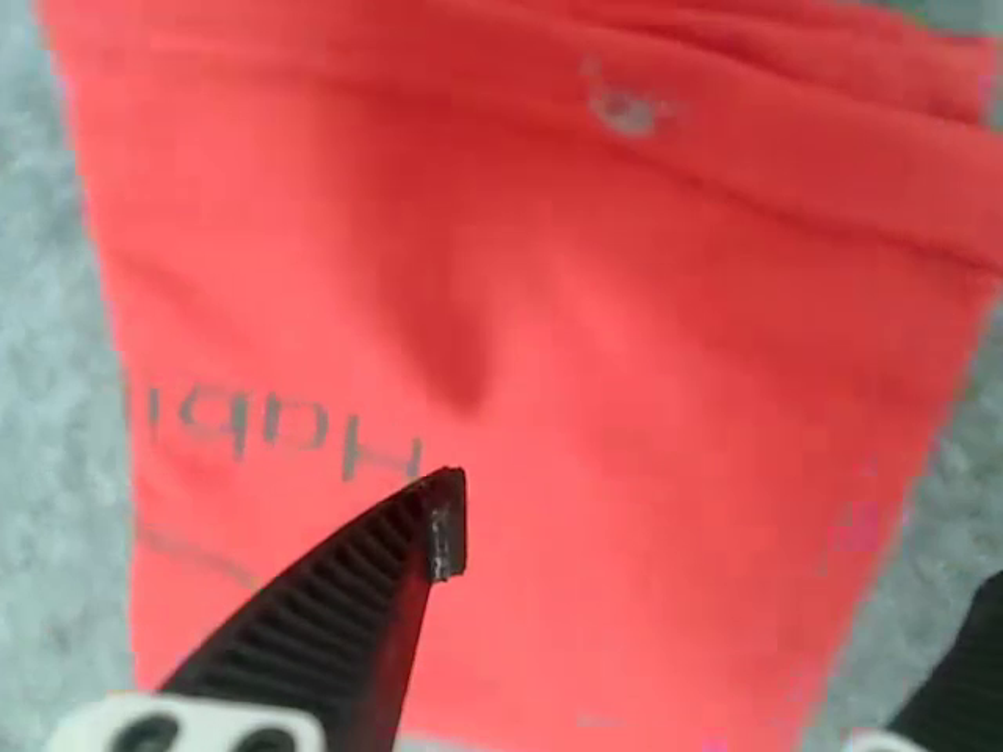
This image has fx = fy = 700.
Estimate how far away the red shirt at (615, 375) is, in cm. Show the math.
Physical span ≈ 17.8 cm
Endpoints: (127, 375), (961, 375)
Span in pixels = 961 - 127 = 834 px
Depth = focal length * physical span / span in pixels = 700 * 17.8 / 834 = 14.9 cm
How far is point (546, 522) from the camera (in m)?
0.161
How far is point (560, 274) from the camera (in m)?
0.142
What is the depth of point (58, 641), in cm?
19.3
